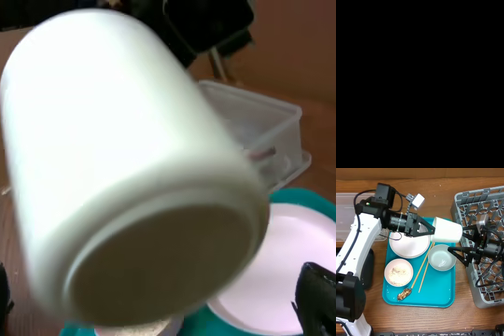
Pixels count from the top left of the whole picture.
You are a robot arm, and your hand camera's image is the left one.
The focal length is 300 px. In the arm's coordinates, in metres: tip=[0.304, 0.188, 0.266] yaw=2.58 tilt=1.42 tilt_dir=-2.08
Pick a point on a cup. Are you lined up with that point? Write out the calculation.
Cup: pixel (127, 188)
Spot straight below the gripper: (150, 277)
Error right in the picture ≈ 0.012 m, ignoring height (the point only appears left of the landing spot because of the viewpoint)
Error up in the picture ≈ -0.014 m, ignoring height (the point only appears above the landing spot because of the viewpoint)
Picture right, in the arm's axes = (cos(yaw), sin(yaw)) = (cos(2.58), sin(2.58)) = (-0.846, 0.533)
Picture up, in the arm's axes = (-sin(yaw), cos(yaw)) = (-0.533, -0.846)
Move = error right × picture right + error up × picture up = 0.012 × (-0.846, 0.533) + (-0.014) × (-0.533, -0.846) = (-0.003, 0.018) m
Goal = tip + move = (0.304, 0.188) + (-0.003, 0.018) = (0.301, 0.206) m
Distance to move = √((-0.003)² + 0.018²) = 0.018 m
Lined up (within 0.02 m)? 0.018 < 0.02, so yes
